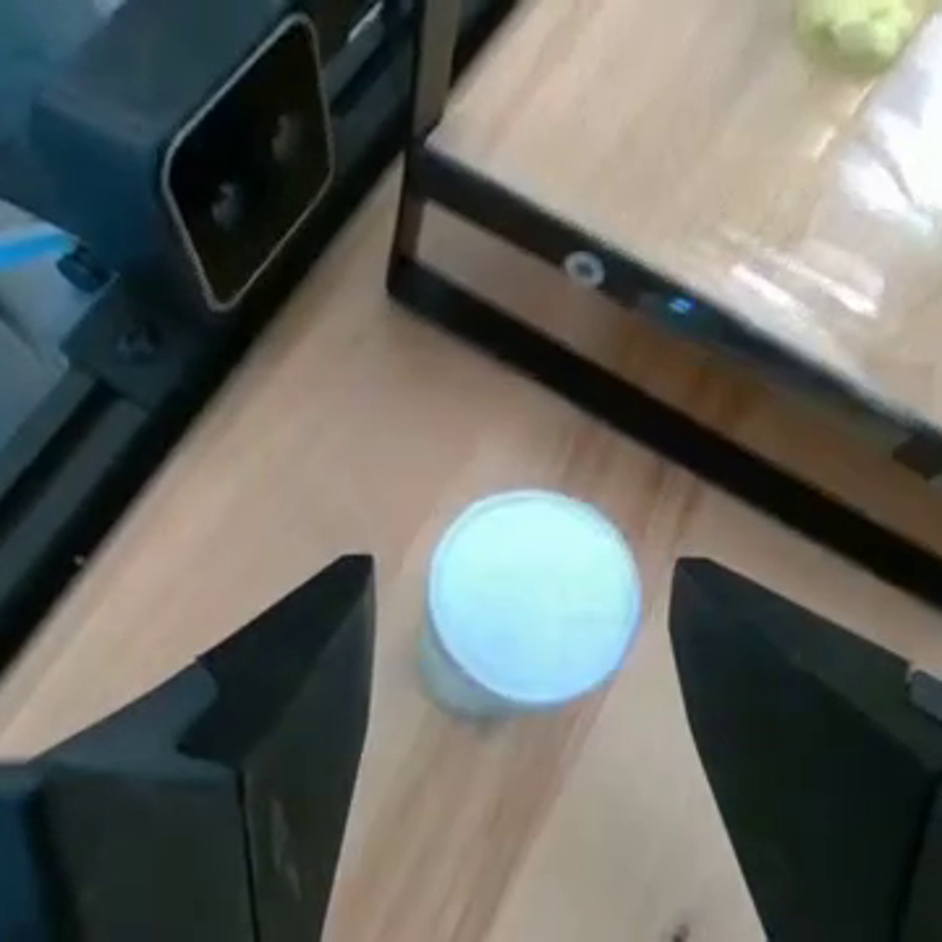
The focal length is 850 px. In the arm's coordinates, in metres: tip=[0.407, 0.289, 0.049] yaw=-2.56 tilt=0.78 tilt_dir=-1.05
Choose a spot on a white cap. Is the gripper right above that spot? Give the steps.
White cap: pixel (535, 590)
Going straight down, the gripper lands at: (525, 612)
Error right in the image ~ 0.000 m
Error up in the image ~ 0.001 m
Image right, in the arm's axes = (cos(yaw), sin(yaw)) = (cos(-2.56), sin(-2.56)) = (-0.836, -0.549)
Image up, in the arm's axes = (-sin(yaw), cos(yaw)) = (0.549, -0.836)
Move = error right * image right + error up * image up = 0.000 * (-0.836, -0.549) + 0.001 * (0.549, -0.836) = (0.001, -0.001) m
Target = tip + move = (0.407, 0.289) + (0.001, -0.001) = (0.408, 0.288) m
Length of the move = sqrt(0.001**2 + (-0.001)**2) = 0.001 m
Lined up (within 0.02 m)? 0.001 < 0.02, so yes
